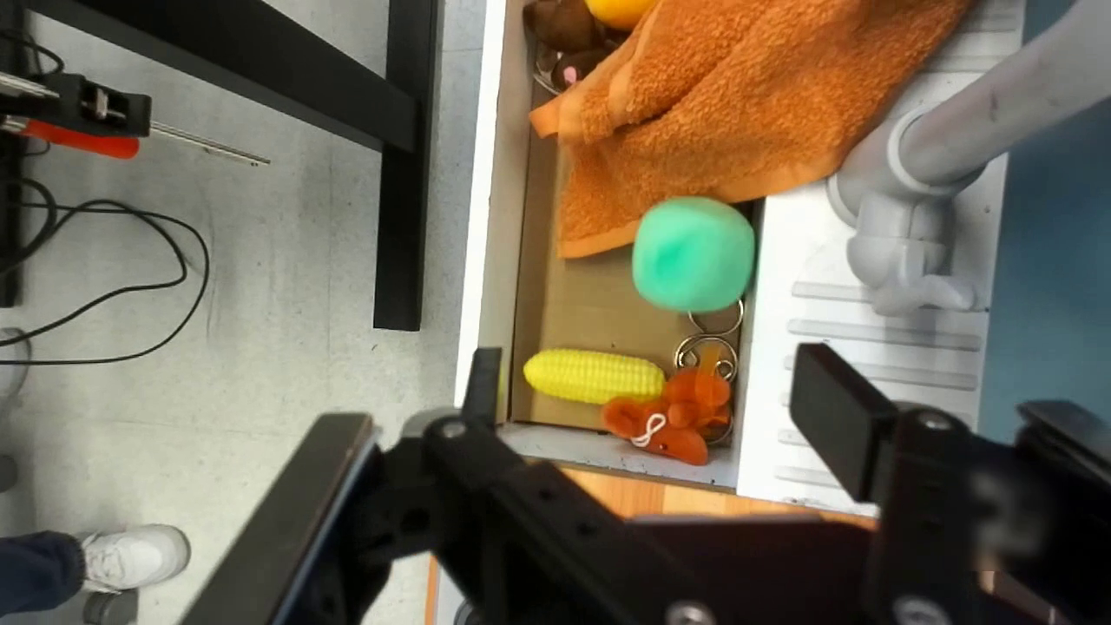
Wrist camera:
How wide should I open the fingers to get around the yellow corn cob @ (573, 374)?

3.2 cm

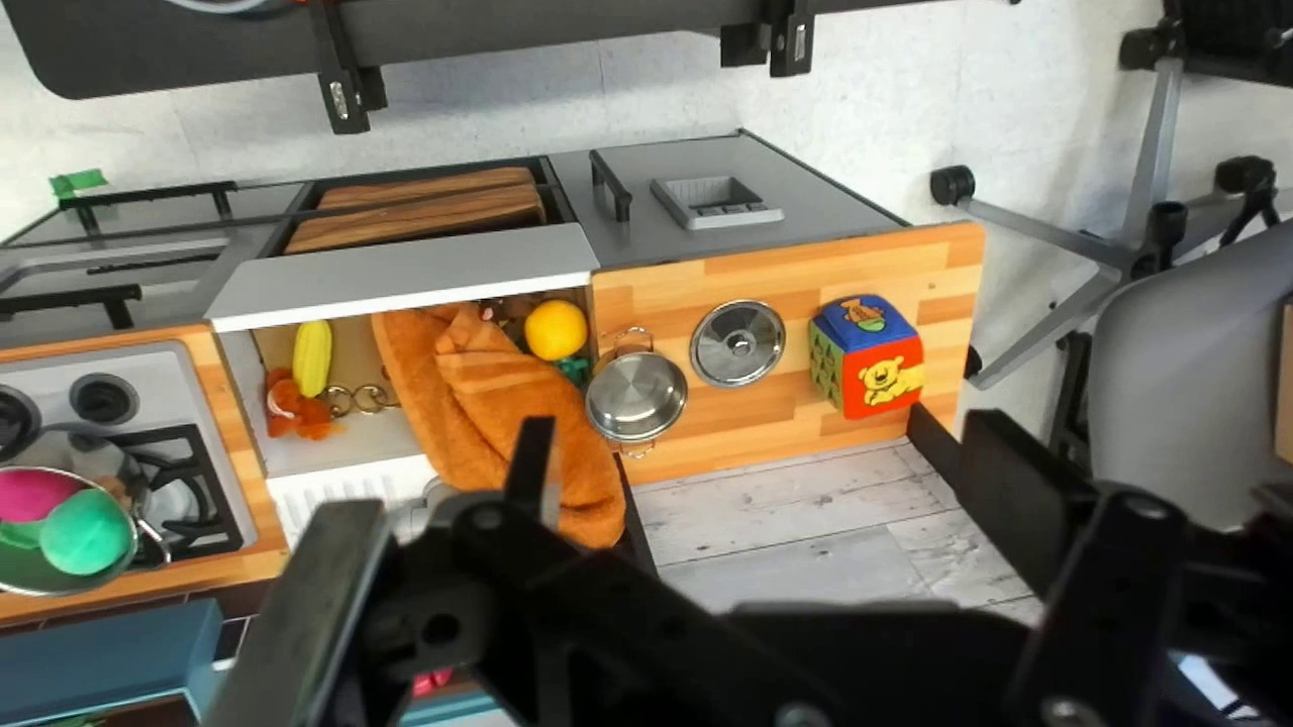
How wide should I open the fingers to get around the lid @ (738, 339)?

9.1 cm

